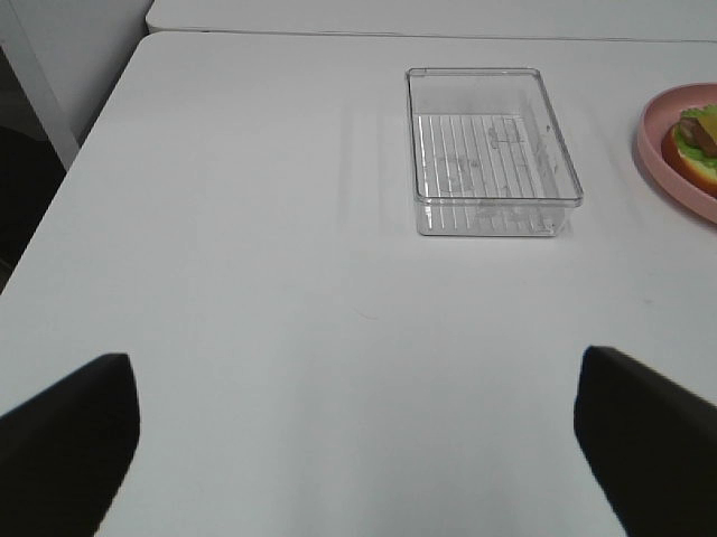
Prompt: What distance separates point (x=231, y=82) from the camera? Reply in plain English.
Response: The camera is 62.8 centimetres from point (x=231, y=82).

Prompt: From where this photo was taken, how far away is point (x=120, y=192)? Reply in plain English.
Response: Estimated at 51.1 centimetres.

Prompt: Point (x=64, y=148) is how far from point (x=231, y=82)? Reply in plain English.
Response: Straight line: 19.0 centimetres.

Prompt: Which is the closer of the two, point (x=676, y=75) or point (x=195, y=291)? Reply in plain English.
Response: Point (x=195, y=291) sits closer.

Prompt: Report the depth difference of point (x=445, y=19) with respect to point (x=287, y=480). Reply in plain English.
Response: Just about 37.9 centimetres.

Prompt: Find the depth of point (x=64, y=148). Reply in plain English.
Response: Point (x=64, y=148) sits about 59.2 centimetres away.

